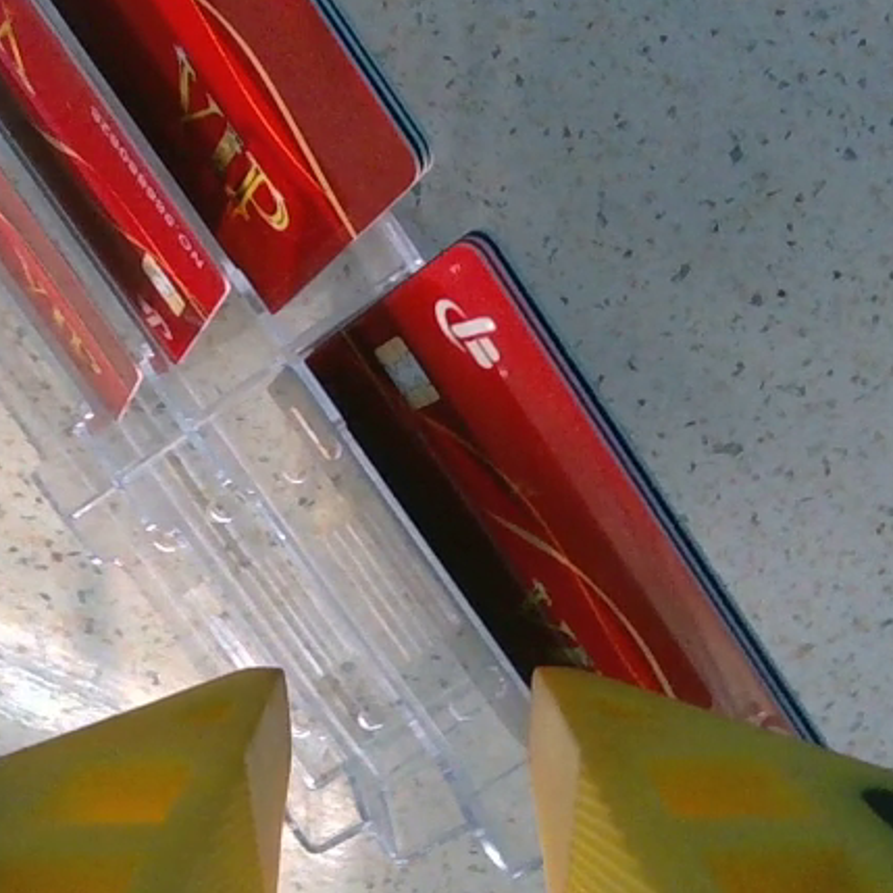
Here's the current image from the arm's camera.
### Horizontally speaking, is the red credit cards at (196, 86) between the red card at (560, 502) and the left edge of the image?
yes

### From the camera's own point of view, is the red credit cards at (196, 86) toward its right or left?
left

